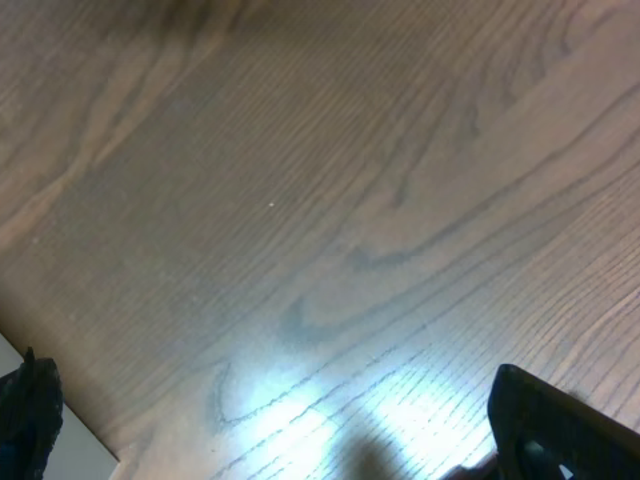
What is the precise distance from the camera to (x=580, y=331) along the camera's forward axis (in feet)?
1.168

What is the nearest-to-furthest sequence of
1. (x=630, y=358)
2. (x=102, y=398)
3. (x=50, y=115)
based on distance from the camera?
(x=50, y=115), (x=102, y=398), (x=630, y=358)

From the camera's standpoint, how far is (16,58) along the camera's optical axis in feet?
0.990

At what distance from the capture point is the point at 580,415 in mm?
75

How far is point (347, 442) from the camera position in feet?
1.151

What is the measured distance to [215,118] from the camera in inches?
12.53

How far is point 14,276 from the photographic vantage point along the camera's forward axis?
31.7 cm

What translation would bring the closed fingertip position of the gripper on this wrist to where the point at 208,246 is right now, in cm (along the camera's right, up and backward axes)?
(-7.6, 3.0, -23.3)

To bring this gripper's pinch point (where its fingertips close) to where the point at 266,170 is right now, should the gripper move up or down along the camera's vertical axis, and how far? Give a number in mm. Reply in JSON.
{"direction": "up", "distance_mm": 87}

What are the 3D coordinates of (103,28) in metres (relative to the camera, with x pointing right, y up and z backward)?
(-0.161, 0.158, -0.305)

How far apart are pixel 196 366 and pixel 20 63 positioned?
0.883 feet

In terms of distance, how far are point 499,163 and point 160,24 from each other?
273 mm

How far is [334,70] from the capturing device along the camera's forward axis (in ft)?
1.056

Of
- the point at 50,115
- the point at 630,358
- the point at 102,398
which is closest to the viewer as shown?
the point at 50,115

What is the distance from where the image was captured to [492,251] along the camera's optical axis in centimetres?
34.4

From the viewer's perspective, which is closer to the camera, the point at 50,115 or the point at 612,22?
the point at 50,115

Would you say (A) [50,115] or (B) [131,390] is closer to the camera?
(A) [50,115]

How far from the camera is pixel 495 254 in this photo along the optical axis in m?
0.345

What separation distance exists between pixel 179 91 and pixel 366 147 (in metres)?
0.146

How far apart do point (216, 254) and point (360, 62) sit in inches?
7.07

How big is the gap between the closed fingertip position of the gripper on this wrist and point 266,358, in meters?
0.254

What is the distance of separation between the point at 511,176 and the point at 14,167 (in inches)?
14.96

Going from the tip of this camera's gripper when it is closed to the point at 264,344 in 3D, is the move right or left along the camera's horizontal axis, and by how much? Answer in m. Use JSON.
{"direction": "left", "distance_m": 0.034}

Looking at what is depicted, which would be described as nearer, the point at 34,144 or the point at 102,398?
the point at 34,144

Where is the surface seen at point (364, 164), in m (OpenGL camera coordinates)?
(0.033, 0.057, -0.330)

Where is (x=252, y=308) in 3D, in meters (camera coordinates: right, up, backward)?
(-0.053, -0.053, -0.334)

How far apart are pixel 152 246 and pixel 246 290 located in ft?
0.262
